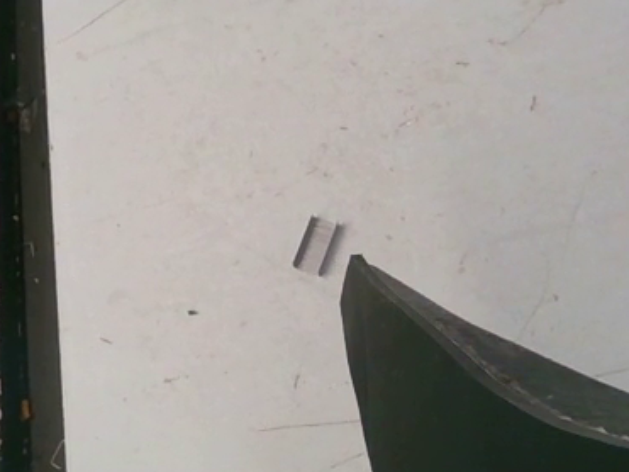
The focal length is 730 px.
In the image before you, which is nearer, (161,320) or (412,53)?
(161,320)

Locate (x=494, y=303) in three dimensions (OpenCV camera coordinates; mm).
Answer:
(72, 27, 328)

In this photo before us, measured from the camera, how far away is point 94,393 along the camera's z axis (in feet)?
1.121

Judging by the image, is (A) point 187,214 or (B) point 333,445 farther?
(A) point 187,214

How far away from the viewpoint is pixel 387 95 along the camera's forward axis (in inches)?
14.38

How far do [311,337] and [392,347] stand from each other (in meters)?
0.214

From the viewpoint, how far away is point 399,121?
36.0 centimetres

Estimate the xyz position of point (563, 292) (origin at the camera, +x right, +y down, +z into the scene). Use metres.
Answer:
(0.099, 0.023, 0.326)

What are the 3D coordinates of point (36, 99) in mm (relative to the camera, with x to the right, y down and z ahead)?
(-165, -81, 410)

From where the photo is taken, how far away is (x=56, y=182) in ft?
1.247

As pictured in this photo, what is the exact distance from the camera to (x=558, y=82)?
354 mm

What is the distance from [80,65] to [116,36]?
27 mm

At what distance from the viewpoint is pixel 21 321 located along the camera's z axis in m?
0.364

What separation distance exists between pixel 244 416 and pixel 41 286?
0.129 metres

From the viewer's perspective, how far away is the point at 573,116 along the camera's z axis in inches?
13.72

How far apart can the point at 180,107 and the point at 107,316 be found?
117 mm

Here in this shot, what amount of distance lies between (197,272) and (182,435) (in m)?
0.076

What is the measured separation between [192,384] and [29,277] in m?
0.111

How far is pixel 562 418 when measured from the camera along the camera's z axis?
0.267 ft

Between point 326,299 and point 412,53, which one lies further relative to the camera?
point 412,53

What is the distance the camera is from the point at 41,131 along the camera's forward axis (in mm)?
399
